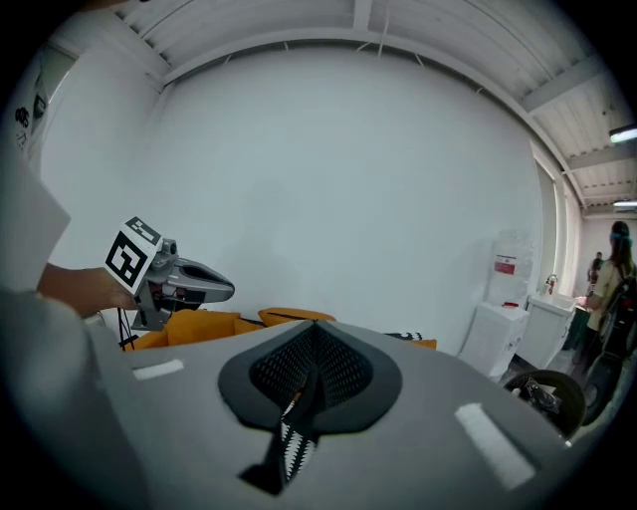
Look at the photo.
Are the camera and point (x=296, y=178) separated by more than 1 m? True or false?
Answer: false
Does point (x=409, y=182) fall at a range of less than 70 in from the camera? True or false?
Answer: true
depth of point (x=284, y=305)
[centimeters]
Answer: about 79.6 cm
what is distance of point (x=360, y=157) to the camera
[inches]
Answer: about 28.4 in
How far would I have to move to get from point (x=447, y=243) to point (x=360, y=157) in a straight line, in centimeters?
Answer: about 69.3 cm
